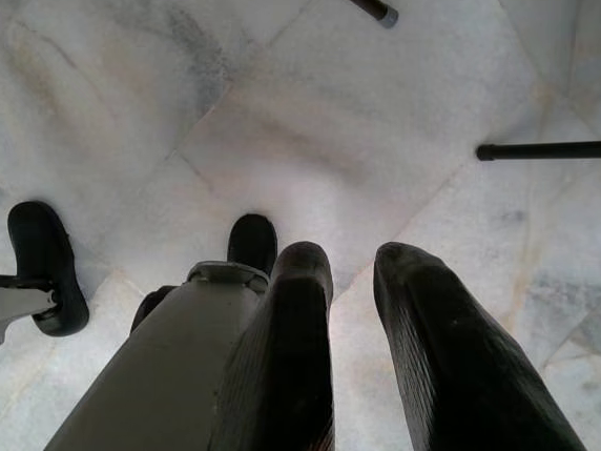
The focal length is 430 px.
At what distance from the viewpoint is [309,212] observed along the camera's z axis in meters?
0.646

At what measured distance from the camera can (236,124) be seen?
0.632 meters

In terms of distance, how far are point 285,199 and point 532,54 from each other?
436 mm

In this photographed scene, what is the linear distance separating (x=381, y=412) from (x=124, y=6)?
72.6 centimetres

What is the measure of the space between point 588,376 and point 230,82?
2.463 feet

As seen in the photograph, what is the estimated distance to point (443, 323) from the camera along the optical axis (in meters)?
0.064

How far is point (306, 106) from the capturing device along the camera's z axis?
0.633 meters

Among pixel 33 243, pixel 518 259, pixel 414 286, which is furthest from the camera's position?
pixel 518 259

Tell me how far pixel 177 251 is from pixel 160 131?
0.178 meters

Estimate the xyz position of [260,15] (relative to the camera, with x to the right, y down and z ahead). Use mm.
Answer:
(-58, -306, 620)

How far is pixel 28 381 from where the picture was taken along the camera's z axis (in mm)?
651

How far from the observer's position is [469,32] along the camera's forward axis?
0.633 meters

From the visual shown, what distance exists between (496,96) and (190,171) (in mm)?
477

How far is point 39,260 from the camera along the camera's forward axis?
0.600 meters

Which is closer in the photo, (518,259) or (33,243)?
(33,243)

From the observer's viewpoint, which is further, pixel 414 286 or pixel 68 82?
pixel 68 82

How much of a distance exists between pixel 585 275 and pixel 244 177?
1.877ft

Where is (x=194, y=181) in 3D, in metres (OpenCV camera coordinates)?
(-0.156, -0.065, 0.635)

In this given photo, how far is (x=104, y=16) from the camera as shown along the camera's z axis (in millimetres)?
616

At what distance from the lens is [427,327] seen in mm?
64

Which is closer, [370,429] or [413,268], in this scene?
[413,268]

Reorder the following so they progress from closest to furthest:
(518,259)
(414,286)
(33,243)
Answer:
(414,286) → (33,243) → (518,259)

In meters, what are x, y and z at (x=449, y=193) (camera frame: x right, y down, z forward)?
(0.231, -0.049, 0.655)
